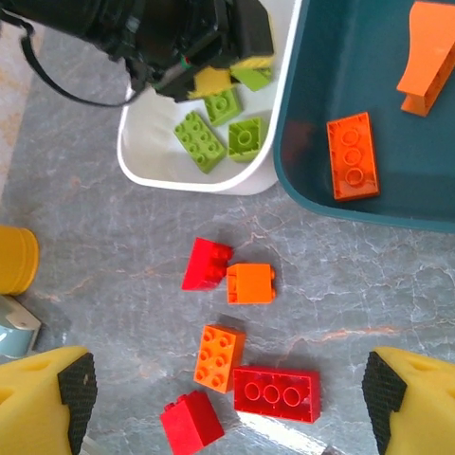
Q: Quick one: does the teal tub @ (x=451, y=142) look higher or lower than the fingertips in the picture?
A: higher
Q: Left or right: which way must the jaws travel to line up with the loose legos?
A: right
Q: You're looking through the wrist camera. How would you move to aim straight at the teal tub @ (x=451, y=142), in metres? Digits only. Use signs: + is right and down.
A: 0.157, -0.011
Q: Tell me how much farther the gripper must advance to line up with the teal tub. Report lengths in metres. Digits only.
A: 0.189
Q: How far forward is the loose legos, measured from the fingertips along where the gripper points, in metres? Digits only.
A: 0.127
